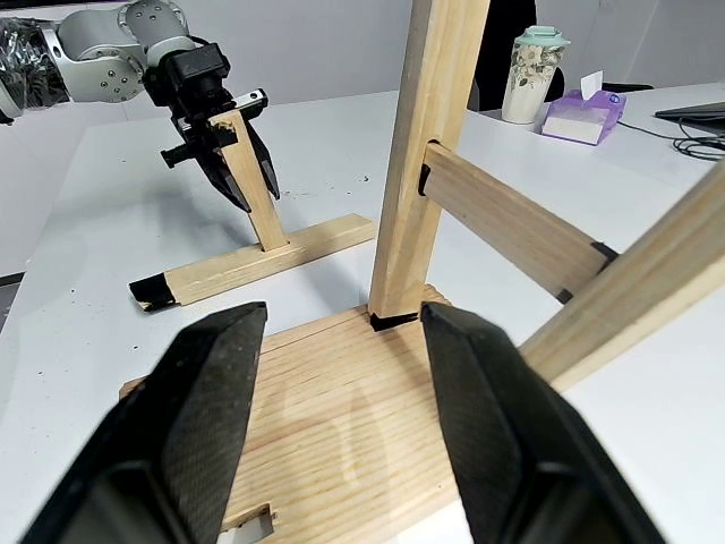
the short pale wooden crossbar at column 257, row 195 further than 70 cm from cam
Options: No | Yes
No
How much is the distance from the short pale wooden crossbar at column 257, row 195 to the spot at column 650, row 418?
Options: 32 cm | 20 cm
32 cm
nearer the camera? the spot at column 665, row 142 or the spot at column 483, row 371
Options: the spot at column 665, row 142 | the spot at column 483, row 371
the spot at column 483, row 371
Between the spot at column 420, row 119 and the spot at column 87, row 220, how far is it?
Options: 76 cm | 41 cm
41 cm
Could you estimate how far the spot at column 420, row 119 is from the camera?
Options: 57 cm | 17 cm | 31 cm
17 cm
Does the camera see the spot at column 376, row 464 from a shorter distance than the spot at column 87, row 220?
Options: Yes | No
Yes
